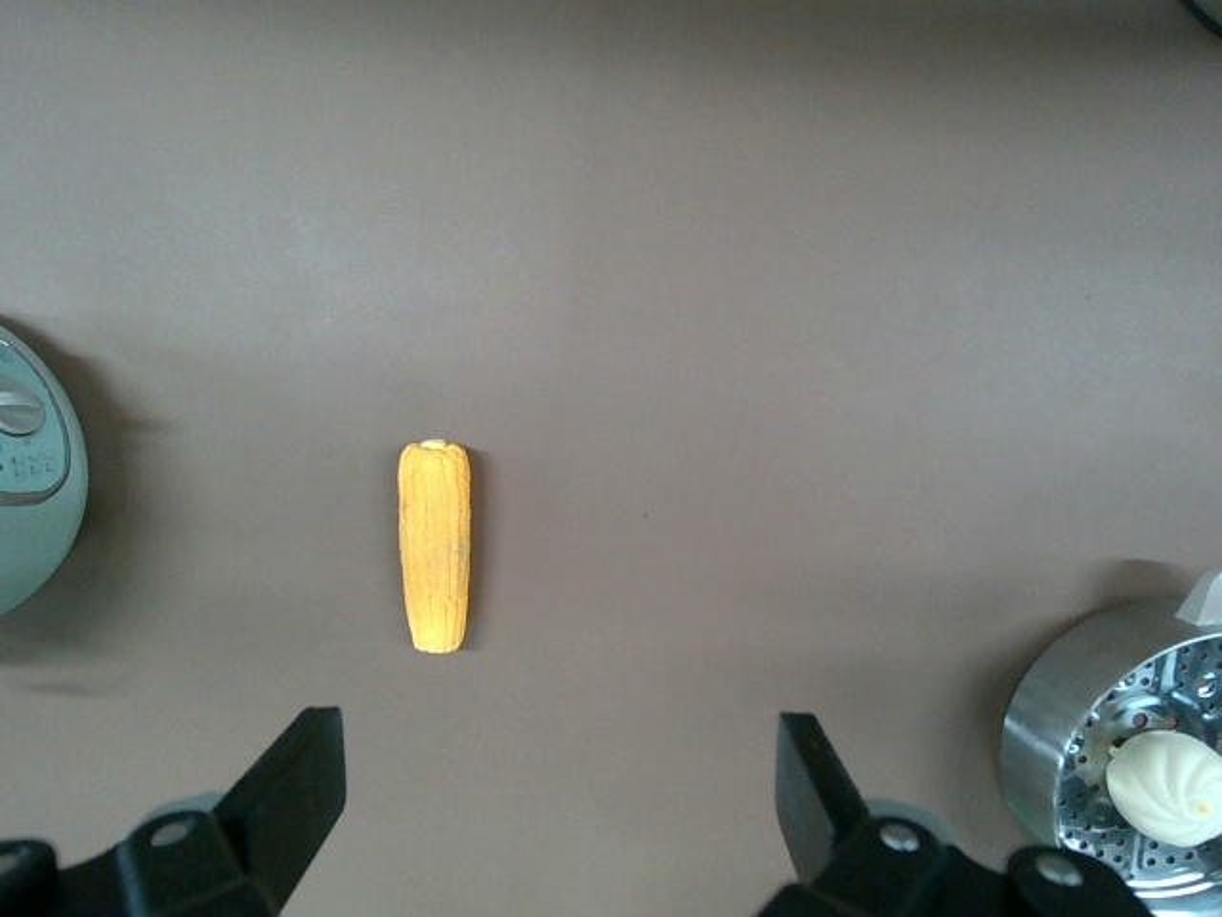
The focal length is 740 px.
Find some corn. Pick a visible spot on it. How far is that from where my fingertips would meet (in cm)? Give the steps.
Where the fingertips would meet: pixel (567, 730), depth ≈ 16.4 cm
Corn: pixel (436, 543), depth ≈ 52.5 cm
Forward = object depth - fingertip depth = 52.5 - 16.4 = 36.1 cm
Right of the fingertips ≈ -11.7 cm
Down from the fingertips ≈ -0.2 cm
Straight-line distance = sqrt(forward^2 + right^2 + down^2) = sqrt(36.1^2 + (-11.7)^2 + (-0.2)^2) = 37.9 cm
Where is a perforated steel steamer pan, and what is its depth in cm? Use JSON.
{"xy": [1068, 715], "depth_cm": 50.5}
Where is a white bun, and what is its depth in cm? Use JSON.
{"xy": [1163, 780], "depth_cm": 51.5}
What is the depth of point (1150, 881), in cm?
55.2
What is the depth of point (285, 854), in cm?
12.4
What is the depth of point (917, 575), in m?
0.556
